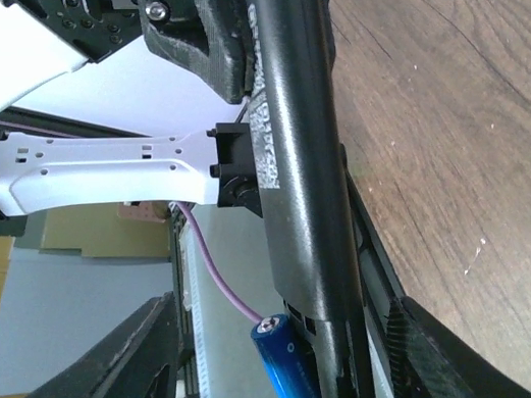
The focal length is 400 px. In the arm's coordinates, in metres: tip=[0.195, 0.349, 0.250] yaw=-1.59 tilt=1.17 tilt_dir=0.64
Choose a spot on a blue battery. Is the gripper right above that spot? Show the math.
Blue battery: at (281, 349)
Where the gripper would land: (299, 320)
Error right in the picture ≈ 0.000 m
Error up in the picture ≈ -0.006 m
Picture right, in the arm's axes = (cos(yaw), sin(yaw)) = (cos(-1.59), sin(-1.59)) = (-0.019, -1.000)
Picture up, in the arm's axes = (-sin(yaw), cos(yaw)) = (1.000, -0.019)
Move = error right × picture right + error up × picture up = 0.000 × (-0.019, -1.000) + (-0.006) × (1.000, -0.019) = (-0.006, 0.000) m
Goal = tip + move = (0.195, 0.349) + (-0.006, 0.000) = (0.189, 0.349) m
Distance to move = √((-0.006)² + 0.000²) = 0.006 m
Lined up (within 0.02 m)? 0.006 < 0.02, so yes
